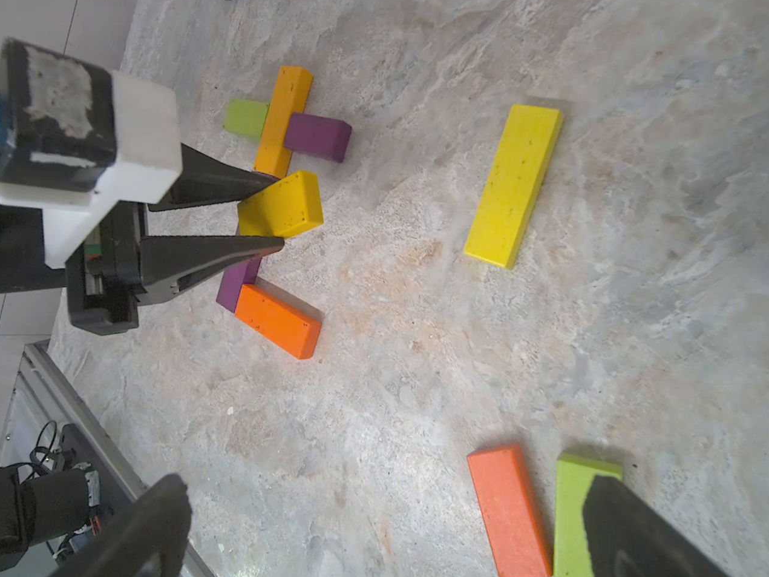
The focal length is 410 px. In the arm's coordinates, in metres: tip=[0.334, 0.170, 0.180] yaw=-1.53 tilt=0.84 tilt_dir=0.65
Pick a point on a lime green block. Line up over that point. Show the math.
Lime green block: at (579, 470)
Spot straight below the gripper: (544, 406)
Gap right in the picture ~ 0.019 m
Gap up in the picture ~ -0.027 m
Picture right, in the arm's axes = (cos(yaw), sin(yaw)) = (cos(-1.53), sin(-1.53)) = (0.041, -0.999)
Picture up, in the arm's axes = (-sin(yaw), cos(yaw)) = (0.999, 0.041)
Move = gap right * picture right + gap up * picture up = 0.019 * (0.041, -0.999) + (-0.027) * (0.999, 0.041) = (-0.026, -0.020) m
Goal = tip + move = (0.334, 0.170) + (-0.026, -0.020) = (0.308, 0.150) m
Length of the move = sqrt((-0.026)**2 + (-0.020)**2) = 0.033 m
Already lined up (within 0.02 m)? 0.033 >= 0.02, so no
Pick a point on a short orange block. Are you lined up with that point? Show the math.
Short orange block: at (284, 326)
Spot straight below the gripper: (544, 406)
Gap right in the picture ~ -0.196 m
Gap up in the picture ~ 0.046 m
Picture right, in the arm's axes = (cos(yaw), sin(yaw)) = (cos(-1.53), sin(-1.53)) = (0.041, -0.999)
Picture up, in the arm's axes = (-sin(yaw), cos(yaw)) = (0.999, 0.041)
Move = gap right * picture right + gap up * picture up = -0.196 * (0.041, -0.999) + 0.046 * (0.999, 0.041) = (0.038, 0.198) m
Goal = tip + move = (0.334, 0.170) + (0.038, 0.198) = (0.372, 0.368) m
Length of the move = sqrt(0.038**2 + 0.198**2) = 0.202 m
Lined up (within 0.02 m)? 0.202 >= 0.02, so no
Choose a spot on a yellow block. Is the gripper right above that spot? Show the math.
Yellow block: at (534, 124)
Spot straight below the gripper: (544, 406)
Gap right in the picture ~ 0.009 m, after correcting for the viewing angle (in raw pixels, the point is left of the landing spot)
Gap up in the picture ~ 0.153 m
Picture right, in the arm's axes = (cos(yaw), sin(yaw)) = (cos(-1.53), sin(-1.53)) = (0.041, -0.999)
Picture up, in the arm's axes = (-sin(yaw), cos(yaw)) = (0.999, 0.041)
Move = gap right * picture right + gap up * picture up = 0.009 * (0.041, -0.999) + 0.153 * (0.999, 0.041) = (0.153, -0.003) m
Goal = tip + move = (0.334, 0.170) + (0.153, -0.003) = (0.487, 0.167) m
Length of the move = sqrt(0.153**2 + (-0.003)**2) = 0.153 m
Lined up (within 0.02 m)? 0.153 >= 0.02, so no
